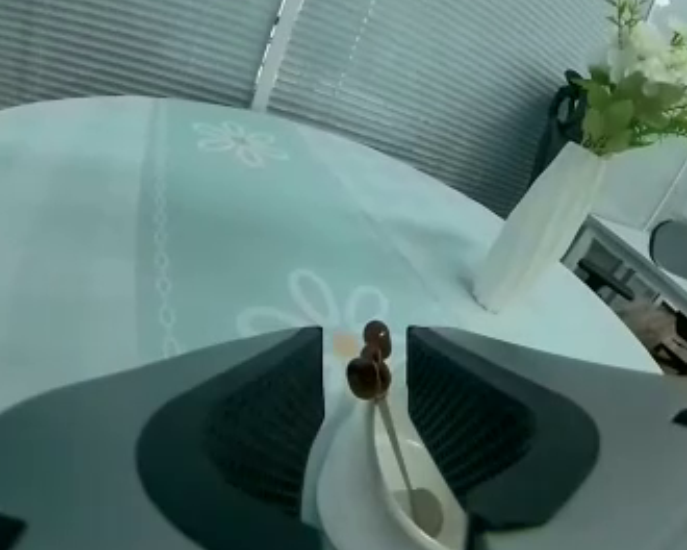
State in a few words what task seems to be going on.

Handling a thin, brown-ended utensil at a white dish

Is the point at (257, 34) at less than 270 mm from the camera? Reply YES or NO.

NO

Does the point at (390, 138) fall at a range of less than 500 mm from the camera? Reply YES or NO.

NO

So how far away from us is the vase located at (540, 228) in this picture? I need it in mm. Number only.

281

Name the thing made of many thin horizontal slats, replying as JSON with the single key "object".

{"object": "window blinds"}

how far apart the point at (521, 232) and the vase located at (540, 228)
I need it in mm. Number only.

22

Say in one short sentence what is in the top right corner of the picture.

It is a bunch of white flowers with green leaves.

